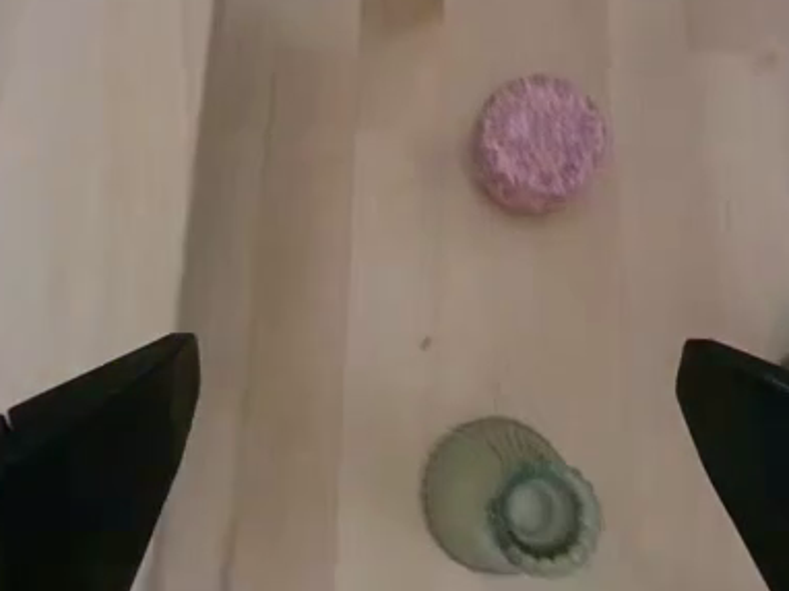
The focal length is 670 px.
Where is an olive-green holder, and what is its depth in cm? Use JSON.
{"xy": [511, 494], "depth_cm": 23.4}
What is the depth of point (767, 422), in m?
0.085
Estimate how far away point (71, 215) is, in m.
0.193
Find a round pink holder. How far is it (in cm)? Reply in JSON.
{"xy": [546, 143], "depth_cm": 31.8}
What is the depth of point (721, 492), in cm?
9.5
